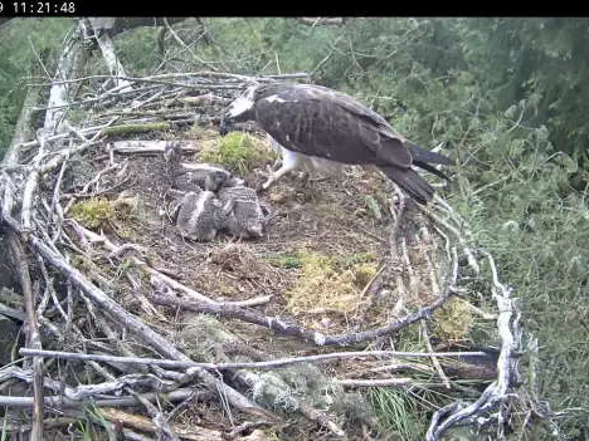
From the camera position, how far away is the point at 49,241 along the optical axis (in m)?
3.71

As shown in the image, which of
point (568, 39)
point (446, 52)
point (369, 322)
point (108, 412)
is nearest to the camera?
point (108, 412)

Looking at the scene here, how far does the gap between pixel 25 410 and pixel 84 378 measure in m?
0.25

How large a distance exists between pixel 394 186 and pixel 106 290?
2.02 metres

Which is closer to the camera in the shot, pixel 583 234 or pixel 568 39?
pixel 583 234

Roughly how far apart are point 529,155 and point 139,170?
2.59 meters

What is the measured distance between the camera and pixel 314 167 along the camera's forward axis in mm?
4742

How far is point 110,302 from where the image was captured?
3.31m

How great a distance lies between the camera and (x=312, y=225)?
452cm

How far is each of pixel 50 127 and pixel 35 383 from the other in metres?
2.44

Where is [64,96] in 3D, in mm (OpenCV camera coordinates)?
(-1523, -826, 5373)

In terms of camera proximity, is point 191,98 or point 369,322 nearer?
point 369,322

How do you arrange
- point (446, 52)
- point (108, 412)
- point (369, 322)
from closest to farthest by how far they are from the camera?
1. point (108, 412)
2. point (369, 322)
3. point (446, 52)

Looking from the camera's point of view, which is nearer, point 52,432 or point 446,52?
point 52,432

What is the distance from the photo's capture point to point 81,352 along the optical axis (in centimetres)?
319

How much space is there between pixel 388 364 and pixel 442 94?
314 cm

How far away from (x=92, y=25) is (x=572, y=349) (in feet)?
13.3

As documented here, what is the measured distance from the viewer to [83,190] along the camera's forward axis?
437 cm

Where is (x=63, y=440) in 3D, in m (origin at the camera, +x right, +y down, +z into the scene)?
(-0.85, 0.81, 2.97)

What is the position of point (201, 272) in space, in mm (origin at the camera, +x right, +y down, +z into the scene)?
(-452, 252, 3977)

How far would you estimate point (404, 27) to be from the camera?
22.1 ft

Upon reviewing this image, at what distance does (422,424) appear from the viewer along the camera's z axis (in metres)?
3.19

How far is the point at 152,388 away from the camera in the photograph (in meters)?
3.06
